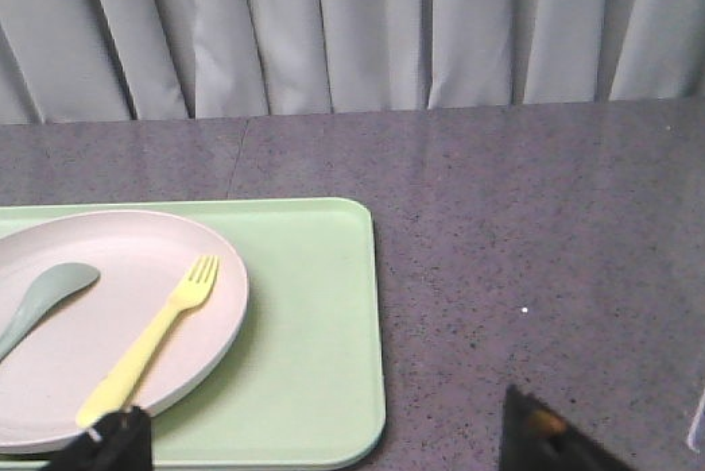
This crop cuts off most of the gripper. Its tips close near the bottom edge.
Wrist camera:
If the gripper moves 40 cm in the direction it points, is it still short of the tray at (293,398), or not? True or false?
false
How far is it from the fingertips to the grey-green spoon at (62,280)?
39.5 cm from the fingertips.
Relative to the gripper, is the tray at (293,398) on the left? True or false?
true
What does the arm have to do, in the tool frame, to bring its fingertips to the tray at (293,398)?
It's 1.4 cm left, 13.6 cm down and 24.2 cm forward.
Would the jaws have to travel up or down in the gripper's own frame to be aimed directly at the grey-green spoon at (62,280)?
You'd move down.
